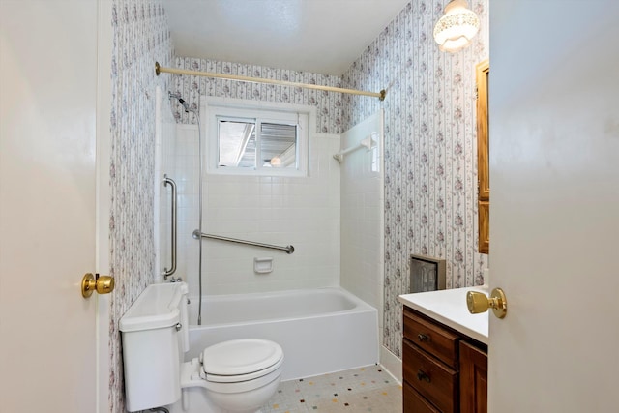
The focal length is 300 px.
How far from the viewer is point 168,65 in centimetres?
243

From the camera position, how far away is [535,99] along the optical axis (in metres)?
0.57

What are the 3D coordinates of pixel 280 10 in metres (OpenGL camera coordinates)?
(-0.20, 1.39, -2.12)

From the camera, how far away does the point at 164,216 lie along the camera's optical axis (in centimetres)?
218

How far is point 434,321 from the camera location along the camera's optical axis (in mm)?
1146

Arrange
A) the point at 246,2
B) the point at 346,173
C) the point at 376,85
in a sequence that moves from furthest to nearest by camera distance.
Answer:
the point at 346,173, the point at 376,85, the point at 246,2

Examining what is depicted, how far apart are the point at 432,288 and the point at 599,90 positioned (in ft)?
4.81

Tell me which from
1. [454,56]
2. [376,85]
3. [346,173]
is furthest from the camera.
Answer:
[346,173]

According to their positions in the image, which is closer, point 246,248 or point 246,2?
point 246,2

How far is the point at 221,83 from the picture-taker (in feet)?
9.36

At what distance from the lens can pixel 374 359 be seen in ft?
7.73

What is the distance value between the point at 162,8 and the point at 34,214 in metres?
2.06

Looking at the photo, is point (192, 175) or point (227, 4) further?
point (192, 175)

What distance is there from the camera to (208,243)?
9.29 ft

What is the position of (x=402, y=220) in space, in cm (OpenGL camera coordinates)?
(66, -10, -213)

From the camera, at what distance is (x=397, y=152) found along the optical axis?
7.19 feet

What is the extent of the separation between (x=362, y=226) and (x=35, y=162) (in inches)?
92.7

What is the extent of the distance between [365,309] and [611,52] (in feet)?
7.42

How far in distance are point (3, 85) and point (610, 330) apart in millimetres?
1027

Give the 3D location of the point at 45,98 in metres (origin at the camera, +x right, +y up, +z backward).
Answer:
(-0.55, 0.22, -0.62)

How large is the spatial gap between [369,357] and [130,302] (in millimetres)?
1781

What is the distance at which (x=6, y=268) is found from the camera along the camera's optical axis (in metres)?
0.51

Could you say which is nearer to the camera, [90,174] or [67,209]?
[67,209]
